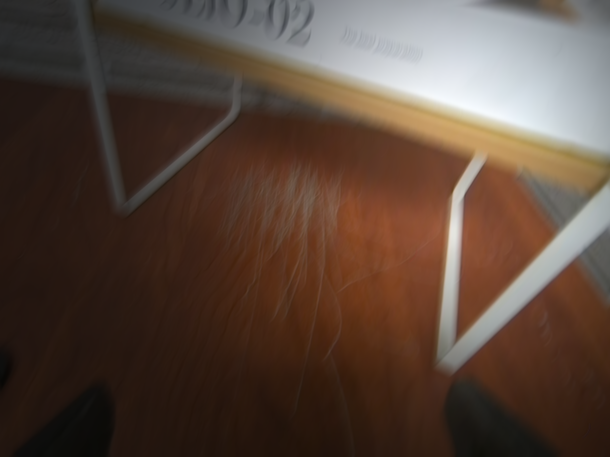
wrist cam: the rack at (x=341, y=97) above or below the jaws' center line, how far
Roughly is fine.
Up by 5 centimetres
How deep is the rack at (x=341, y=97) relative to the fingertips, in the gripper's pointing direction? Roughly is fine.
Approx. 12 centimetres
